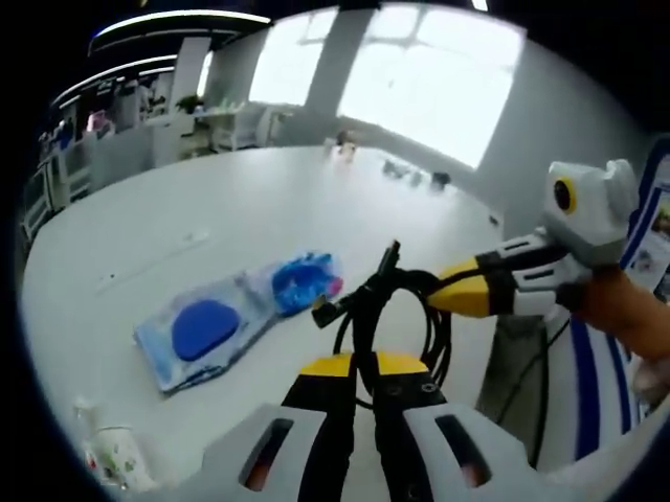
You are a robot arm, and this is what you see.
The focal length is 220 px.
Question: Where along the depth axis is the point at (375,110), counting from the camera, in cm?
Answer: approximately 206 centimetres

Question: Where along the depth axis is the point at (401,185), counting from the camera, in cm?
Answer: approximately 102 centimetres

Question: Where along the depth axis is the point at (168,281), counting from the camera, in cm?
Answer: approximately 28 centimetres

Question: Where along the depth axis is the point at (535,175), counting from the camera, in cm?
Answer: approximately 141 centimetres

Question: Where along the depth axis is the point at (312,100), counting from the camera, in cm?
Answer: approximately 239 centimetres

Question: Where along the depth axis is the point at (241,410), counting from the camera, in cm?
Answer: approximately 19 centimetres

